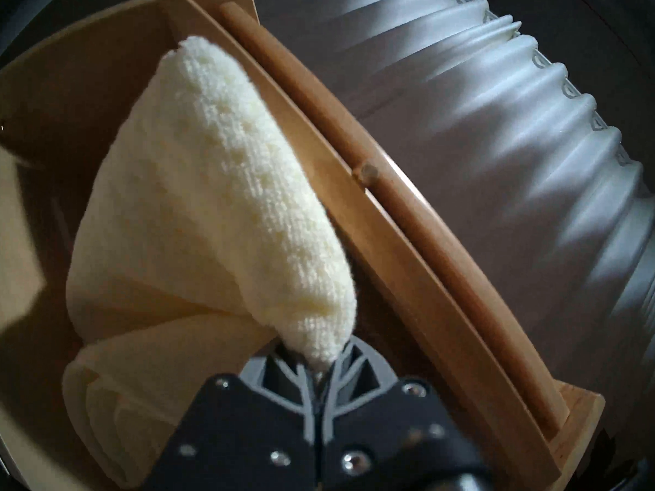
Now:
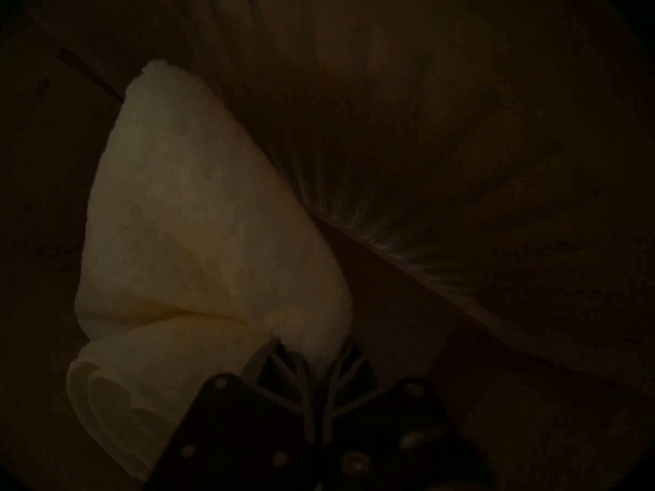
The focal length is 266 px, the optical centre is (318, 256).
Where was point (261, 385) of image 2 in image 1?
on the gripper
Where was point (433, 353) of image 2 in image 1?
hidden
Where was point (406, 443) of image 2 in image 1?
on the gripper
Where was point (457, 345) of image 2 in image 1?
hidden
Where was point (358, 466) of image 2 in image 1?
on the gripper
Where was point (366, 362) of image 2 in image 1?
on the gripper
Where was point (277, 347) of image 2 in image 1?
on the gripper
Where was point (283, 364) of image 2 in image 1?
on the gripper
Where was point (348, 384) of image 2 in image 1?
on the gripper
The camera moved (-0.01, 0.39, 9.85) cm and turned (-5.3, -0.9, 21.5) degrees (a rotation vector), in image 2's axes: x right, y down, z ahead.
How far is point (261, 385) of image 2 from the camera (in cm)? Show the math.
Same point in image 1: it moves with the camera, so can't triangulate
Depth ≈ 7.6 cm
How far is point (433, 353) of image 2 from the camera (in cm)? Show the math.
Same point in image 1: hidden, so can't triangulate
Depth ≈ 32.4 cm
